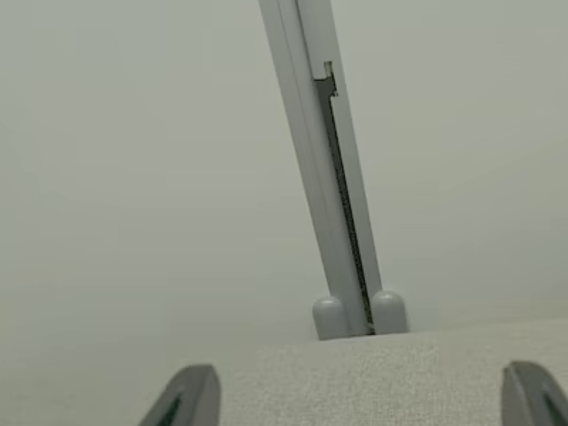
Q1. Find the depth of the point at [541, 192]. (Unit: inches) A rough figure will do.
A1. 29 in

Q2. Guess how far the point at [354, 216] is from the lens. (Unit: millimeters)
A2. 802 mm

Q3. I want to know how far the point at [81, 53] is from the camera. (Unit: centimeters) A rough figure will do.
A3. 80 cm

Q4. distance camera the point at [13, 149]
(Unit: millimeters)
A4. 858 mm

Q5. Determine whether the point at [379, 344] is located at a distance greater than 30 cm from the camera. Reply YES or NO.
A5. YES

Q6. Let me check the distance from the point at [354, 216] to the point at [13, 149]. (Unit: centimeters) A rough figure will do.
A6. 40 cm

